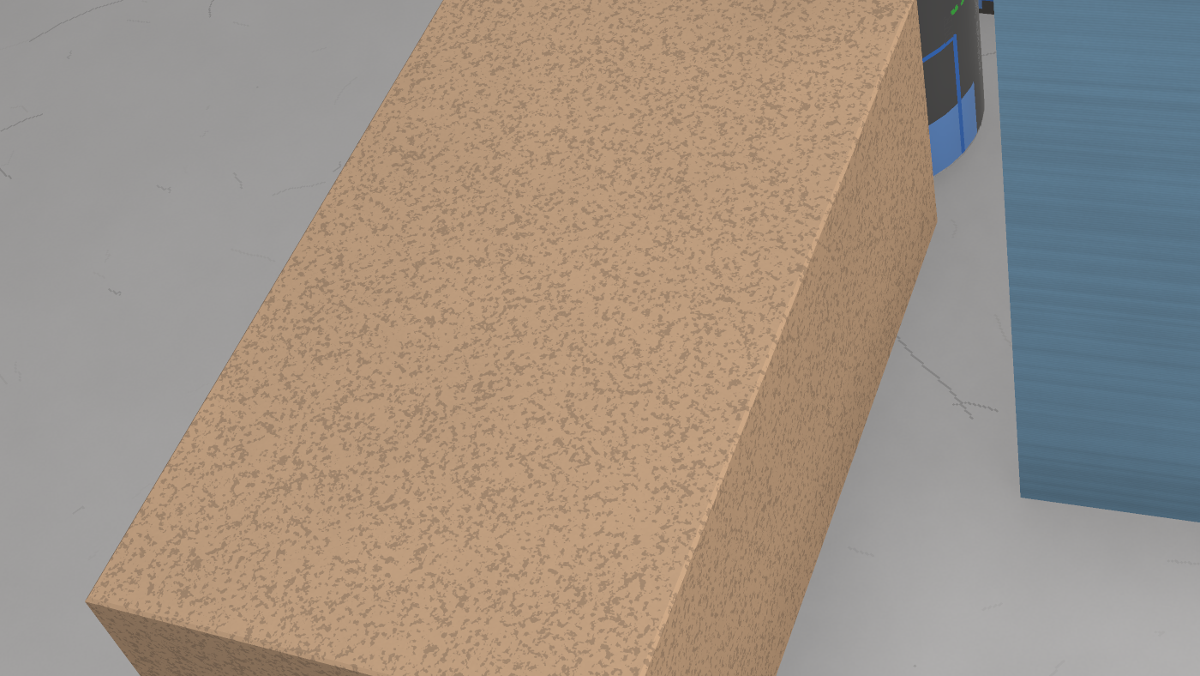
Pixel (x=419, y=511) sits 429 millimetres from the camera.
The distance between the lens and pixel (x=565, y=418) is 438 millimetres.
Pixel (x=712, y=349) and pixel (x=419, y=511) are 76 millimetres apart.
The estimated depth of pixel (x=227, y=668) from the camera is 433 millimetres.
In camera coordinates, pixel (x=791, y=553) has a depth of 482 millimetres.
